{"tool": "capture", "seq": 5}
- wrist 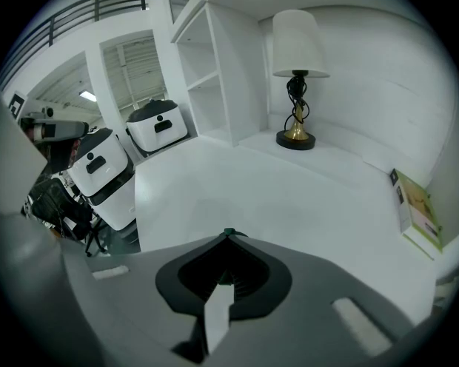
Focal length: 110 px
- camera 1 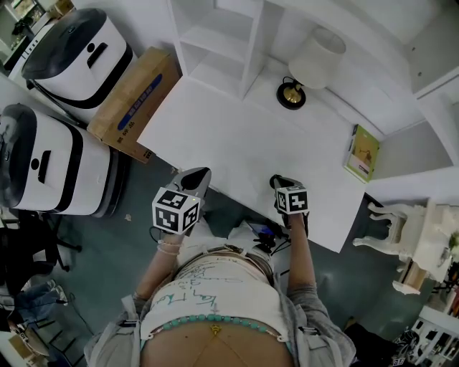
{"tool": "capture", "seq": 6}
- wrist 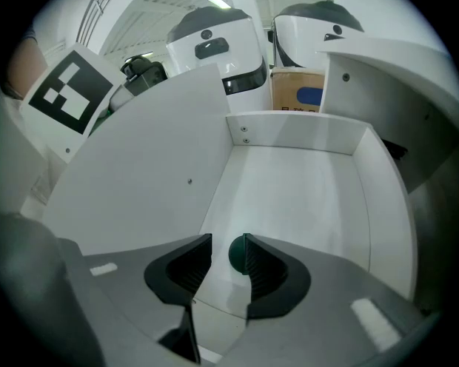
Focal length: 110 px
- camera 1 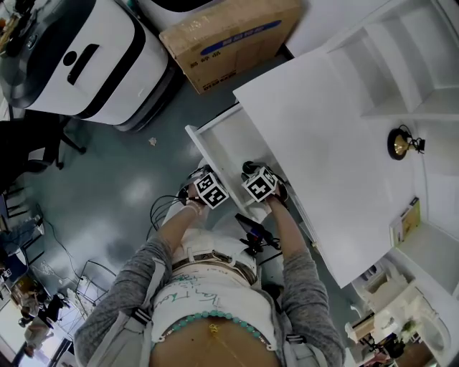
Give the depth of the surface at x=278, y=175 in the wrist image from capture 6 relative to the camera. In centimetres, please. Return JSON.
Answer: {"estimate_cm": 20.1}
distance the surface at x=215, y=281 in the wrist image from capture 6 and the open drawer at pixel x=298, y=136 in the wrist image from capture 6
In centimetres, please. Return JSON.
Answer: {"estimate_cm": 29.7}
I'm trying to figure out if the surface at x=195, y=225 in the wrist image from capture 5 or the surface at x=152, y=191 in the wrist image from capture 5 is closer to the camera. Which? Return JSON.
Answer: {"estimate": "surface at x=195, y=225 in the wrist image from capture 5"}
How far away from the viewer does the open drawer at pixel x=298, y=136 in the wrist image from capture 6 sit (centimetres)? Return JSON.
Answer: {"estimate_cm": 19.7}
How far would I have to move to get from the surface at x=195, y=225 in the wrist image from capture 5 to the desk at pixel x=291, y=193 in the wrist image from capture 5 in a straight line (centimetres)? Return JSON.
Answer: {"estimate_cm": 18.6}
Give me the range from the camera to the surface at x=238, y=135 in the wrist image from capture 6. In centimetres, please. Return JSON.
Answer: {"estimate_cm": 24.4}
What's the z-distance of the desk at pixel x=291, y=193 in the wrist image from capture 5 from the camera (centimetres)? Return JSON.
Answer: {"estimate_cm": 19.9}
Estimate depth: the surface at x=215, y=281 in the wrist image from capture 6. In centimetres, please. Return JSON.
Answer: {"estimate_cm": 13.4}
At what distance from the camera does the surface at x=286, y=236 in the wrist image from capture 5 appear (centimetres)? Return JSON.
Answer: {"estimate_cm": 14.5}
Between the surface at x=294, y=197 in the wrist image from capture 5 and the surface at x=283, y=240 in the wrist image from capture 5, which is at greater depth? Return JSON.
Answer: {"estimate": "surface at x=294, y=197 in the wrist image from capture 5"}
